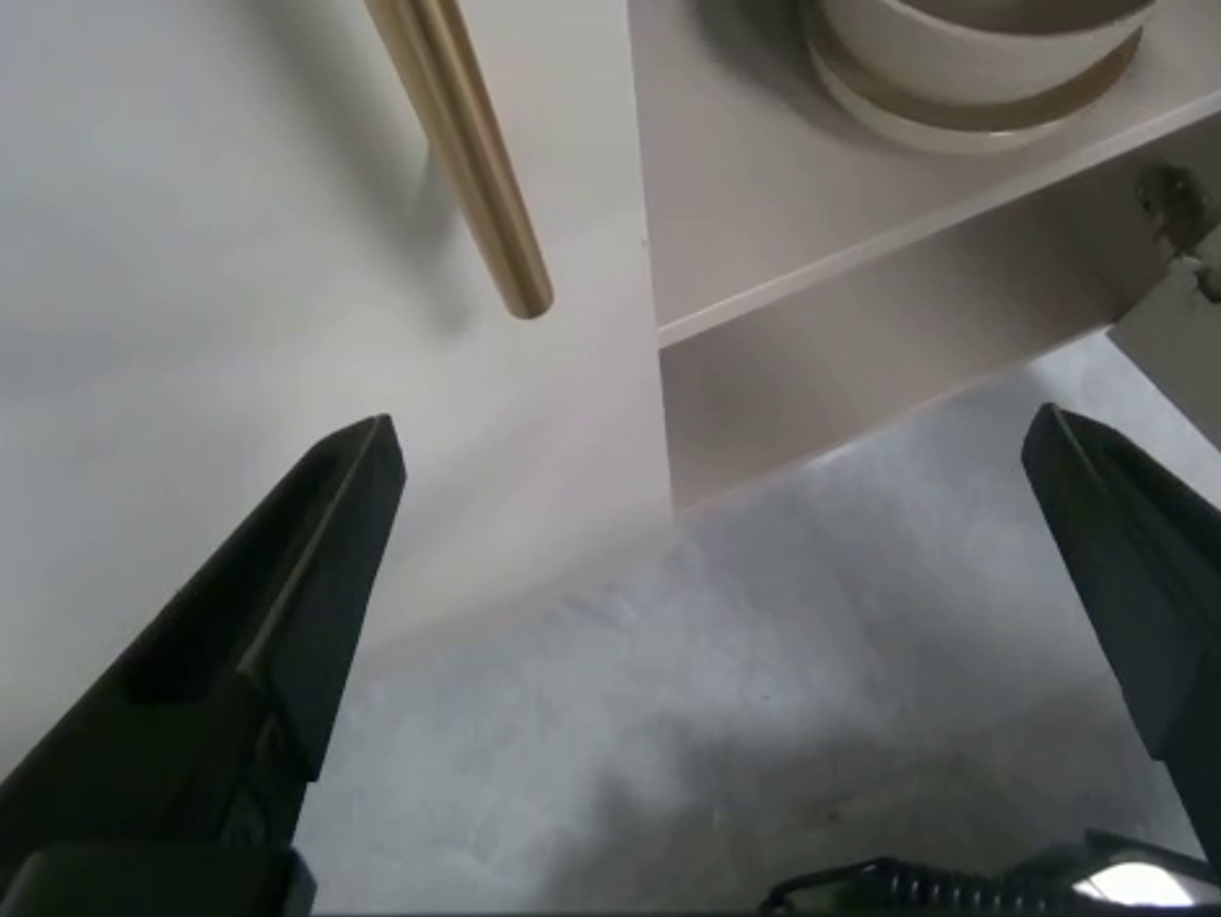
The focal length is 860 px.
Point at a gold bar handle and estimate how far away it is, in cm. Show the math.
Position in the image: (463, 157)
Edges: (436, 165), (503, 136)
Span in pixels = √((503 - 436)² + (165 - 136)²) = 73 px
Physical span ≈ 1.2 cm
Distance from the camera = focal length · physical span / span in pixels = 860 · 1.2 / 73 = 14.1 cm
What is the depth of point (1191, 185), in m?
0.492
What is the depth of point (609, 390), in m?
0.314
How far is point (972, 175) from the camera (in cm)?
34.4
